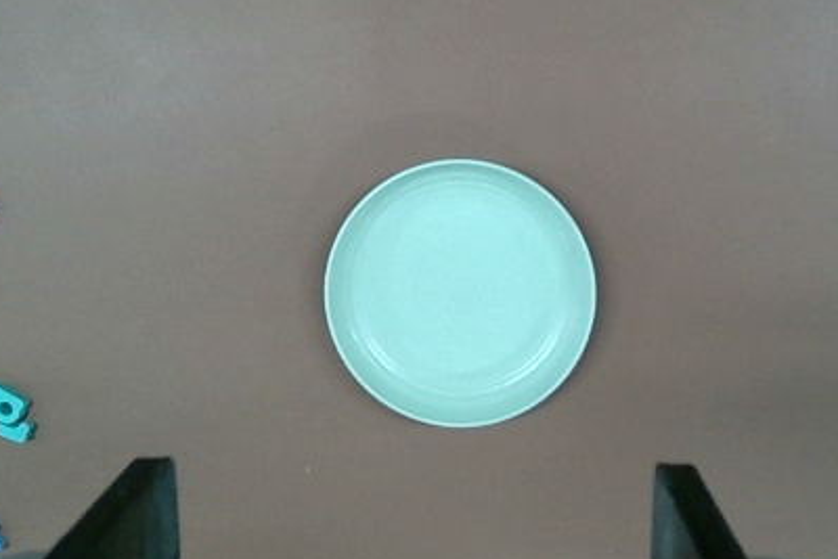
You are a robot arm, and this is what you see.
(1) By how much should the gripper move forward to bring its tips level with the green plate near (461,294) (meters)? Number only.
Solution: 0.443
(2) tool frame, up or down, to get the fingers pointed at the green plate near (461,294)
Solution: down
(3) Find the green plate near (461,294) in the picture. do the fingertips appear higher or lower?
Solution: lower
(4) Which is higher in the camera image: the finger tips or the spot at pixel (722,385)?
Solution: the spot at pixel (722,385)
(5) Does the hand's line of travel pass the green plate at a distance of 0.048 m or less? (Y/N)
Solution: N
